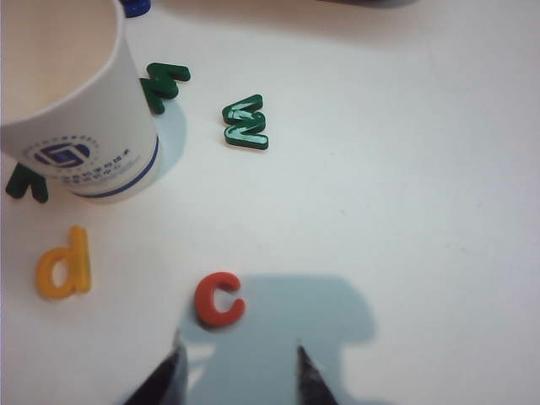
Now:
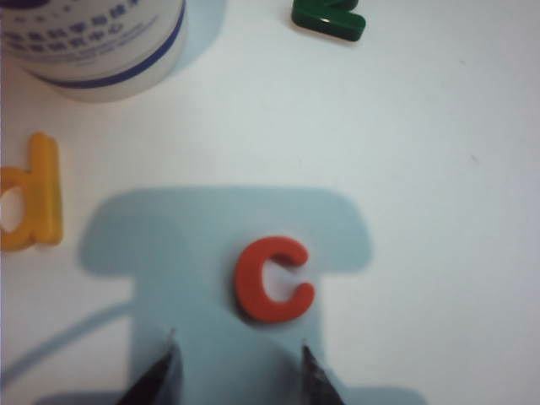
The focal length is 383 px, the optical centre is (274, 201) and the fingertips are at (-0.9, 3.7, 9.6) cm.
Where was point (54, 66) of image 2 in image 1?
[84, 188]
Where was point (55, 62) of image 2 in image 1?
[85, 186]
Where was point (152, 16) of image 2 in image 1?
[137, 156]
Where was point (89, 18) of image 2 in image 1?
[103, 165]
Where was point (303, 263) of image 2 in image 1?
[238, 287]
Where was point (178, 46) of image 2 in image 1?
[156, 166]
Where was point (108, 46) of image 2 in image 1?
[113, 175]
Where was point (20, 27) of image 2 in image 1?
[69, 173]
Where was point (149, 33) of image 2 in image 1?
[136, 164]
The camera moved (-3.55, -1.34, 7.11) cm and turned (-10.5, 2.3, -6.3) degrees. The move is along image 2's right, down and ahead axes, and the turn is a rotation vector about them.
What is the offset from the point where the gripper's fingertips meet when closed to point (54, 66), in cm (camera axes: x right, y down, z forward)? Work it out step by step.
In image 1: (84, 188)
Lens distortion: small
Corrected for the turn = (84, 188) rotated by (10.5, -2.3, 6.3) degrees = (65, 93)
Shift in y = 93 - 66 = 27 px
Pixels from centre = 93 - 201 = -108 px
Depth = (focal length * move down - pixels from centre * move ahead) / shift = (383 * (-1.34) - (-108) * 7.11) / 27 = (-513.22 - (-767.88)) / 27 = 254.66 / 27 = 9.4 cm
Right of the camera = (x - centre x) * depth / focal length = (54 - 274) * 9.4 / 383 = -5.4 cm
Down from the camera = (y - centre y) * depth / focal length = (66 - 201) * 9.4 / 383 = -3.3 cm
From the fingertips = (right, down, depth) - fingertips = (-5.4, -3.3, 9.4) - (-0.9, 3.7, 9.6) = (-4.5, -7.0, -0.2) cm
Between the fingers? no
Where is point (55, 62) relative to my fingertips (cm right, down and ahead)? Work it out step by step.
In image 1: (85, 186)
Lens distortion: small
Corrected for the turn = (85, 186) rotated by (10.5, -2.3, 6.3) degrees = (66, 91)
Shift in y = 91 - 62 = 29 px
Pixels from centre = 91 - 201 = -110 px
Depth = (focal length * move down - pixels from centre * move ahead) / shift = (383 * (-1.34) - (-110) * 7.11) / 29 = (-513.22 - (-782.1)) / 29 = 268.88 / 29 = 9.3 cm
Right of the camera = (x - centre x) * depth / focal length = (55 - 274) * 9.3 / 383 = -5.3 cm
Down from the camera = (y - centre y) * depth / focal length = (62 - 201) * 9.3 / 383 = -3.4 cm
From the fingertips = (right, down, depth) - fingertips = (-5.3, -3.4, 9.3) - (-0.9, 3.7, 9.6) = (-4.4, -7.1, -0.3) cm
Between the fingers? no
